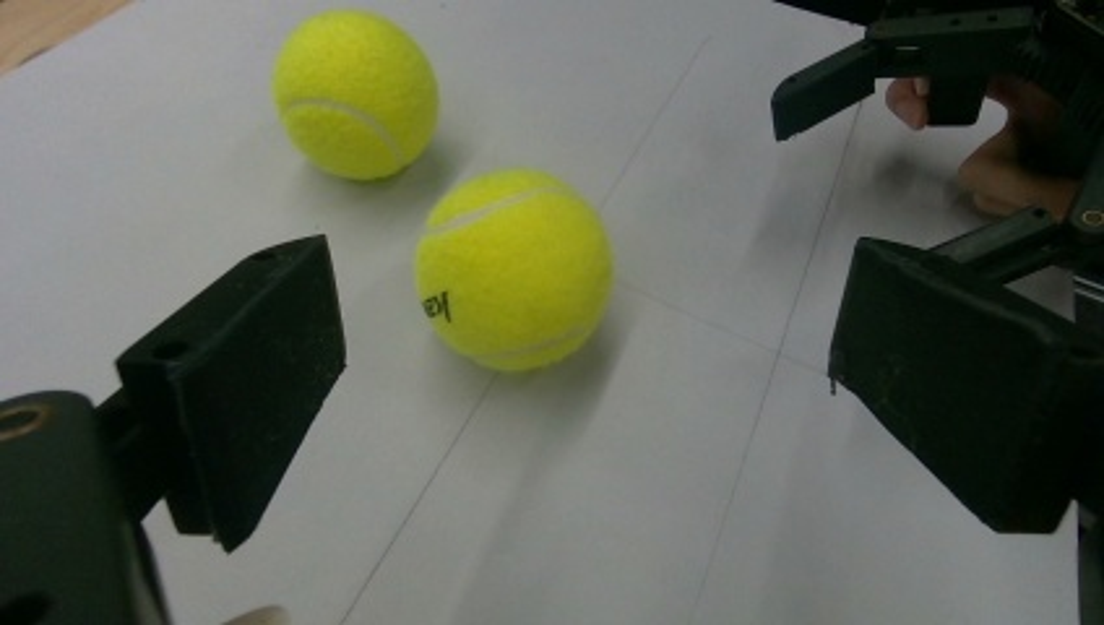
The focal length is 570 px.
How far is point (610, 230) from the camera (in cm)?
25.1
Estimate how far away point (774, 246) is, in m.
0.252
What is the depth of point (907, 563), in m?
0.182
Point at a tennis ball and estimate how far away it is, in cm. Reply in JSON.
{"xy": [516, 256], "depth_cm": 16.4}
